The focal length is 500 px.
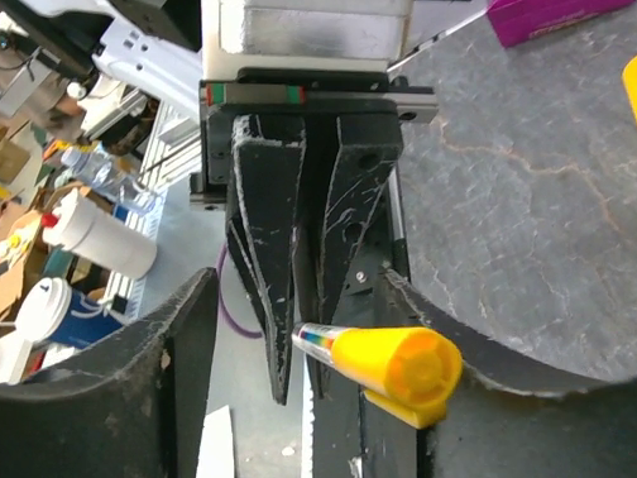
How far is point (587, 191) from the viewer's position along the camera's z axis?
427 millimetres

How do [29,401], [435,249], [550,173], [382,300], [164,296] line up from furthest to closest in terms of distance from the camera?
[164,296] → [435,249] → [550,173] → [382,300] → [29,401]

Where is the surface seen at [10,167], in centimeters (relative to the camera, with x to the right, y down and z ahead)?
(-298.5, -69.1, 463.2)

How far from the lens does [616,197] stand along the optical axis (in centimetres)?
40.9

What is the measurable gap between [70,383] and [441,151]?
1.722 feet

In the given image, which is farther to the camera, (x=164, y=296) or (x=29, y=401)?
(x=164, y=296)

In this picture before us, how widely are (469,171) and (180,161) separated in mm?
615

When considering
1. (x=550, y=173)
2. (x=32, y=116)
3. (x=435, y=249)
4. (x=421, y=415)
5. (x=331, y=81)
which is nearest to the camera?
(x=421, y=415)

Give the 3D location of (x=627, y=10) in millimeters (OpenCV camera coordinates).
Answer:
(306, -226, 485)

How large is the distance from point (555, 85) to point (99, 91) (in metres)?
1.196

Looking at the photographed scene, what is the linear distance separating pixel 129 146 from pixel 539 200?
1.386m

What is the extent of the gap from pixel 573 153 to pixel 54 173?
4.032 meters

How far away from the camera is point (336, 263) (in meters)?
0.183

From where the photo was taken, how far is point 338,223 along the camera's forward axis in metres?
0.173

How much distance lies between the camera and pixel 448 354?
3.10 inches

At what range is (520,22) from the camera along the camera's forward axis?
52.0cm

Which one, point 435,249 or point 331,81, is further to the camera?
point 435,249

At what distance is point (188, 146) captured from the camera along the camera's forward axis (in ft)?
3.145

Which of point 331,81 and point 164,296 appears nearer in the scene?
point 331,81

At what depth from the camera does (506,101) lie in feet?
1.729

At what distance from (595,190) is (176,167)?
2.419 feet

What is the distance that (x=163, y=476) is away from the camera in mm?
83

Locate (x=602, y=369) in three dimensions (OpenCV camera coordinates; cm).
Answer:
(20.2, 9.3, 36.0)
